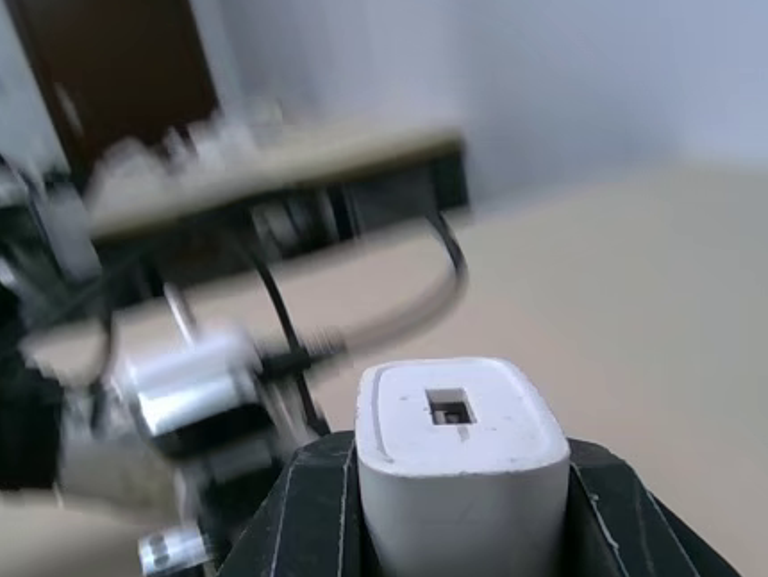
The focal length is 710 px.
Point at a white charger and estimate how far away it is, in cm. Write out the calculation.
Location: (463, 508)
Opposite edges: (372, 571), (559, 571)
Size in pixels = 559 − 372 = 187 px
True size ≈ 1.9 cm
Distance from the camera = focal length × true size ÷ size in pixels = 710 × 1.9 ÷ 187 = 7.2 cm
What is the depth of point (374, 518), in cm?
7.0
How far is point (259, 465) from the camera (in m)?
0.252
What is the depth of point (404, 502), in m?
0.068
